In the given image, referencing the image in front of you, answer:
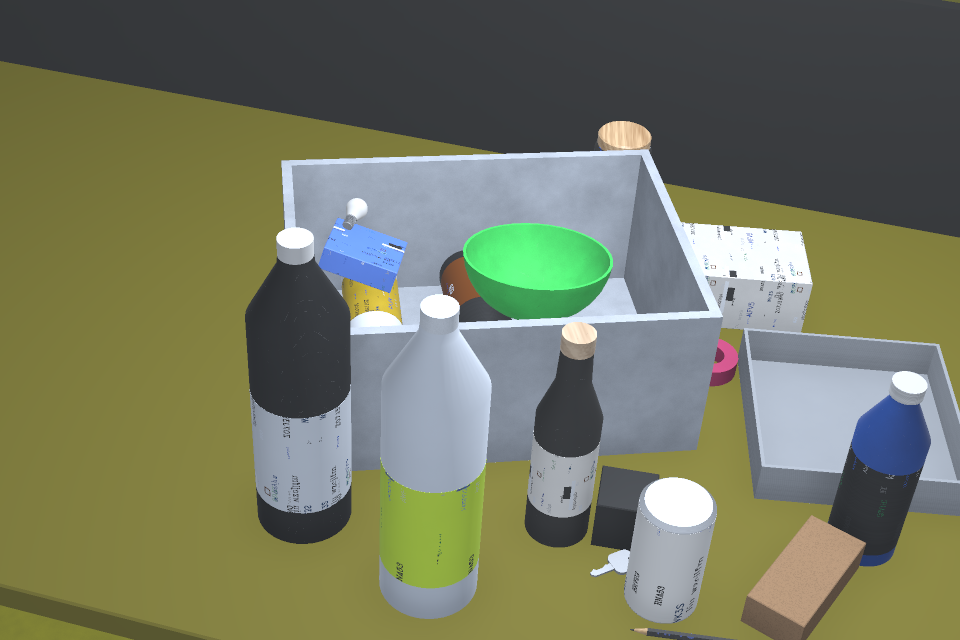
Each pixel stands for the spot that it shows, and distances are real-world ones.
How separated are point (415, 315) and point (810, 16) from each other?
59.8 cm

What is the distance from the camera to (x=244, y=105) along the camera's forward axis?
1.96m

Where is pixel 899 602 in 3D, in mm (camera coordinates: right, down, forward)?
(379, 256, 1269)

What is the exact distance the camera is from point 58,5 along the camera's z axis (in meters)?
1.95

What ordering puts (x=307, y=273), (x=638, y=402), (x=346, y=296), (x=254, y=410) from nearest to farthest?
(x=307, y=273), (x=254, y=410), (x=638, y=402), (x=346, y=296)

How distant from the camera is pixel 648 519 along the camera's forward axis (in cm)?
117.0

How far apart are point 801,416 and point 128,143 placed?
92.8 cm

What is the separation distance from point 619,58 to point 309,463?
0.78 m

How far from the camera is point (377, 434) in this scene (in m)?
1.34

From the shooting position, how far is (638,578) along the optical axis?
1.21 m

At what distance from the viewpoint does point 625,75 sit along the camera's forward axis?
1782 millimetres

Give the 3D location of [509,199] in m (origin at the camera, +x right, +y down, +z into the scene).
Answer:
(0.032, -0.133, 1.545)

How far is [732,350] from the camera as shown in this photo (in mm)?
1513

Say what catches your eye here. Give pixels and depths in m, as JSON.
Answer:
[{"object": "tray", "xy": [825, 405], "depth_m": 1.474}, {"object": "block", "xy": [618, 506], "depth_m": 1.271}]

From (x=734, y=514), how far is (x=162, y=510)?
542 mm

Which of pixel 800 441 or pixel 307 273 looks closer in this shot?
pixel 307 273

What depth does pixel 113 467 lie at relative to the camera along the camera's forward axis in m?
1.35

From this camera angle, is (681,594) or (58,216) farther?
(58,216)
